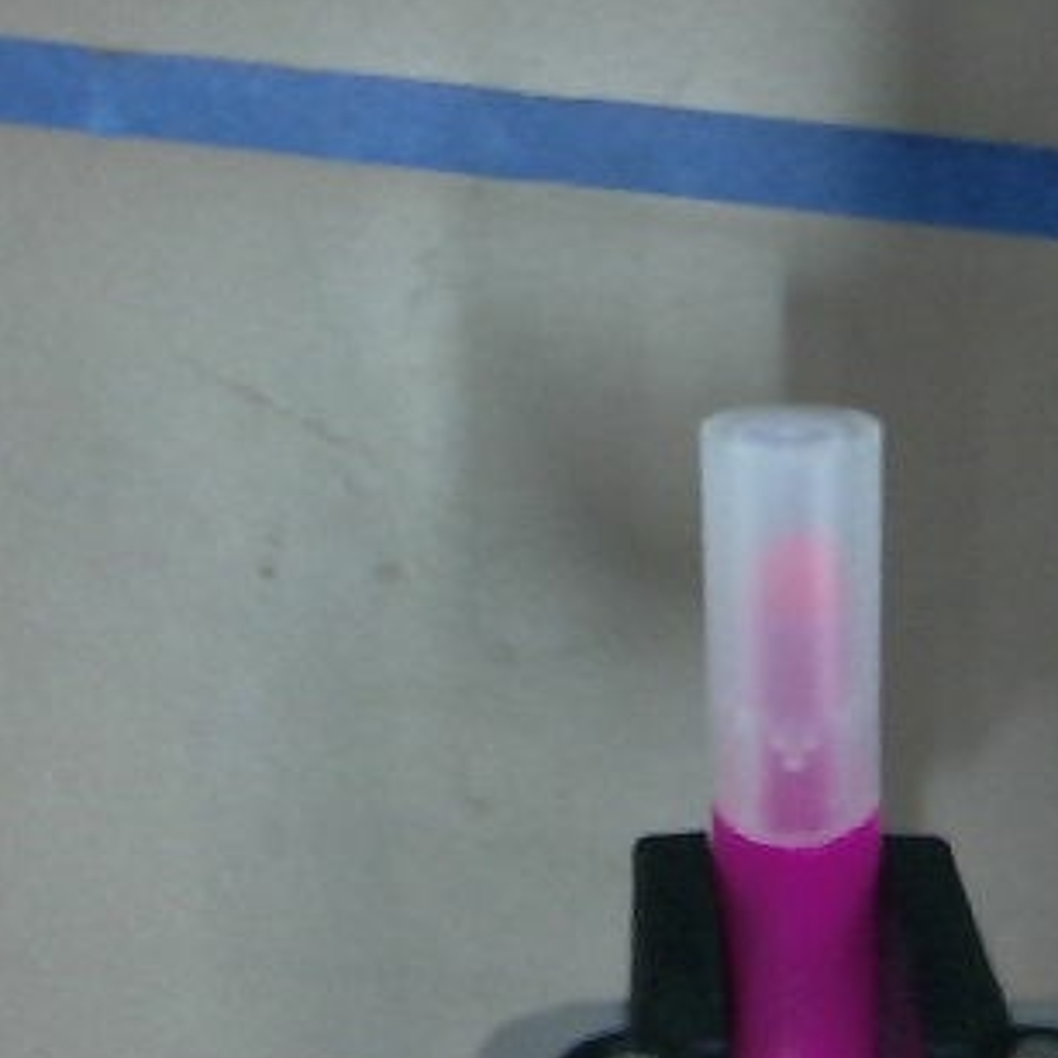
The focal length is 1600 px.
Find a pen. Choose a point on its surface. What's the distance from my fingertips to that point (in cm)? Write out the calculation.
Where the fingertips would meet: pixel (791, 938), depth ~ 16.0 cm
Pen: pixel (790, 470), depth ~ 13.0 cm
Ahead = object depth - fingertip depth = 13.0 - 16.0 = -3.0 cm
Right of the fingertips ~ -0.2 cm
Down from the fingertips ~ -4.9 cm
Total distance = sqrt(ahead**2 + right**2 + down**2) = sqrt((-3.0)**2 + (-0.2)**2 + (-4.9)**2) = 5.7 cm
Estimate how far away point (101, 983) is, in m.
0.21
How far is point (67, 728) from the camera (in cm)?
20.1
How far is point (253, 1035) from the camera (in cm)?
20.9
